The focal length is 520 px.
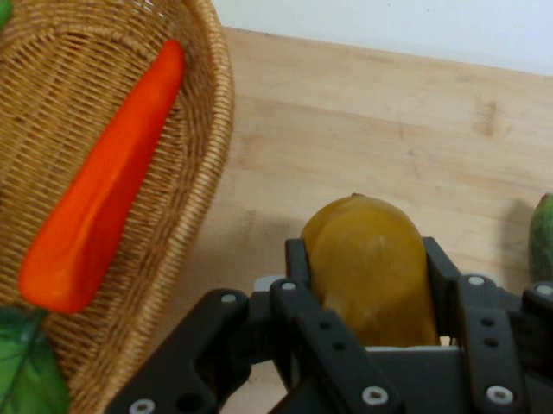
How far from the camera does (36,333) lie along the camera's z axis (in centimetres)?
29.9

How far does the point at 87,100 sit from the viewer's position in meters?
0.349

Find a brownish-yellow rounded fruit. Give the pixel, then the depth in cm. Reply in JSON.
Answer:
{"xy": [371, 268], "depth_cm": 16.5}

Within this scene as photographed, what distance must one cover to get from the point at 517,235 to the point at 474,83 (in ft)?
0.316

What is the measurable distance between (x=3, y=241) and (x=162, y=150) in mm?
116

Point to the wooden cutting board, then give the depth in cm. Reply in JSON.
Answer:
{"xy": [363, 121], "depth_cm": 32.7}

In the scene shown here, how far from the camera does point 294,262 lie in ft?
0.573

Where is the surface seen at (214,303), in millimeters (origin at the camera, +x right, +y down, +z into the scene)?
(-17, 26, 139)

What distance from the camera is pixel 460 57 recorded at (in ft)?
1.099

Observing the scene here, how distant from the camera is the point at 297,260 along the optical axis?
0.575ft

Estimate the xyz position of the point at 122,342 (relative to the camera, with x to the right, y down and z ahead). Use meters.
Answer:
(-0.090, 0.080, 0.305)

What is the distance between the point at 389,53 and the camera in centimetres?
33.4

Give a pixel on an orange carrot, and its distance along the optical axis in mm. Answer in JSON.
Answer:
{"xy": [104, 191], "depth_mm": 298}

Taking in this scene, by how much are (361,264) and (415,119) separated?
7.15 inches

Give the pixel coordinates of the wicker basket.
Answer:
[203,147]

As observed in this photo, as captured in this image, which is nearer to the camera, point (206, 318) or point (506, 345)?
point (506, 345)

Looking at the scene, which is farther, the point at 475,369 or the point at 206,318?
the point at 206,318

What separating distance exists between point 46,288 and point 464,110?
260mm

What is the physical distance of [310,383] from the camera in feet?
0.347

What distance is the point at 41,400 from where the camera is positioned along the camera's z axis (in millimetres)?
280
